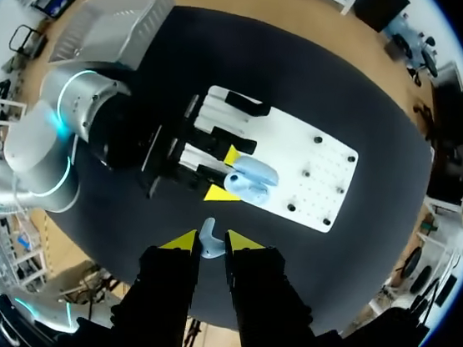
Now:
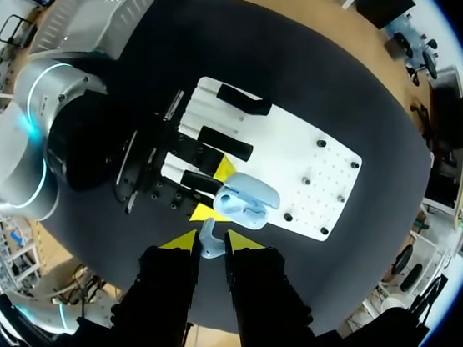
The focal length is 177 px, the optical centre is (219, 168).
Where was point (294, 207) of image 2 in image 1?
[296, 198]
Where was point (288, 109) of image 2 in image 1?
[286, 111]
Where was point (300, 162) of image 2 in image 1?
[299, 156]
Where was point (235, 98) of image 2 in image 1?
[240, 103]
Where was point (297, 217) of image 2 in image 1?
[299, 208]
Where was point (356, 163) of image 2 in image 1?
[353, 157]
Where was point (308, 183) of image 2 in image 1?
[307, 175]
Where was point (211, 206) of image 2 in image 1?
[222, 186]
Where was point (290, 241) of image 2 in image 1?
[294, 232]
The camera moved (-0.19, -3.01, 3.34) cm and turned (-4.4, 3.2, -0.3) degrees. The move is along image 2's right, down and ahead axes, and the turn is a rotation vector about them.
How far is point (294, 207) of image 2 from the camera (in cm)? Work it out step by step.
In image 1: (296, 198)
Lens distortion: too large to triangulate
Depth by eye ≈ 24.8 cm
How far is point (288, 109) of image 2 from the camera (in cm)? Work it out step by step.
In image 1: (286, 111)
Lens distortion: too large to triangulate
Depth by eye ≈ 23.3 cm
